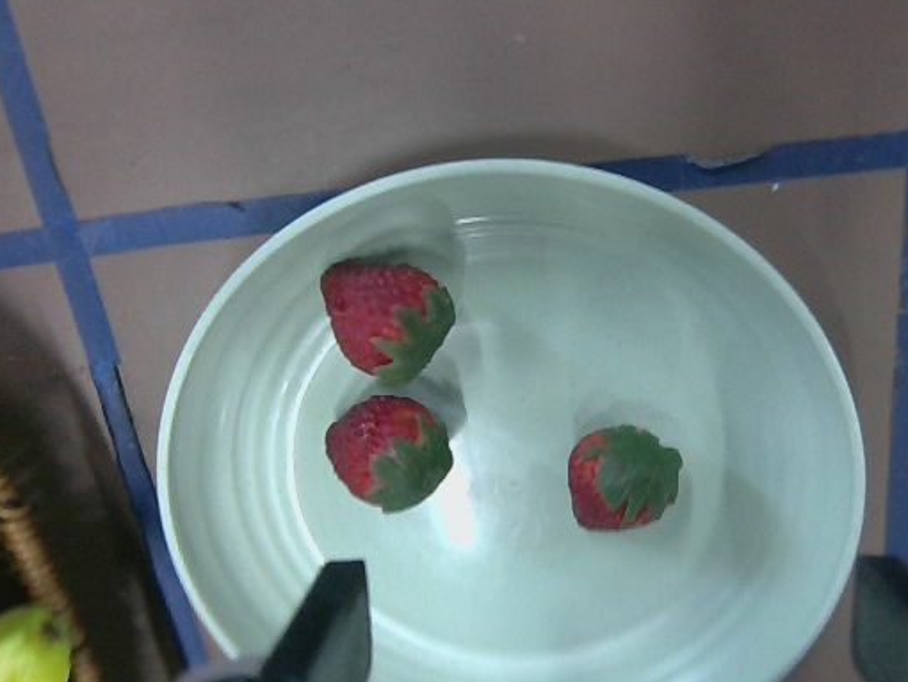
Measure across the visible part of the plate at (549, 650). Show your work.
True size ≈ 19.2 cm
Edges: (157, 470), (862, 470)
Size in pixels = 862 − 157 = 705 px
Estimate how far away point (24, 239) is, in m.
0.232
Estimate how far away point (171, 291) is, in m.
0.237
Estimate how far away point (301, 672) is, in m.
0.109
